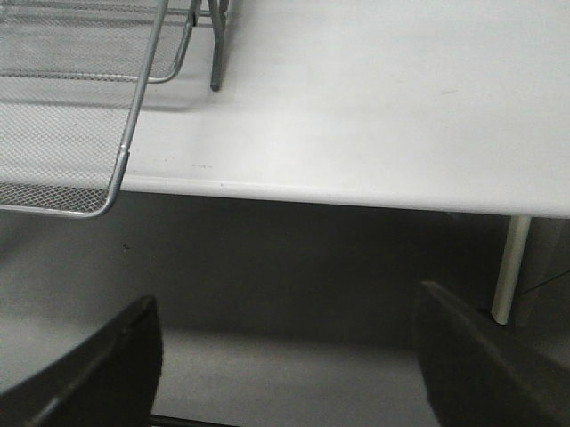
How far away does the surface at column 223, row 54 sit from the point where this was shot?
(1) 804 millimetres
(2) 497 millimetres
(2)
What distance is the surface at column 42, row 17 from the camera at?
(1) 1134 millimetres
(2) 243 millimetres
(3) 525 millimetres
(3)
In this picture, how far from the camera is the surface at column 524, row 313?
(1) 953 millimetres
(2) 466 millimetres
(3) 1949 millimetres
(1)
